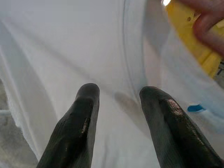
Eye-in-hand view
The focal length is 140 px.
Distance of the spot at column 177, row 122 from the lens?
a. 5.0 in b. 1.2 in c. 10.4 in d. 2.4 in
d
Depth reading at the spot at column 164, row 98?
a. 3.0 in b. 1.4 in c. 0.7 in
a
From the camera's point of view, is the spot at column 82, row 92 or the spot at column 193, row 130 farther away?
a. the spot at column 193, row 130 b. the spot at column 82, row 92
b
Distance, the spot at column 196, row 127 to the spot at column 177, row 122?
0.3 in
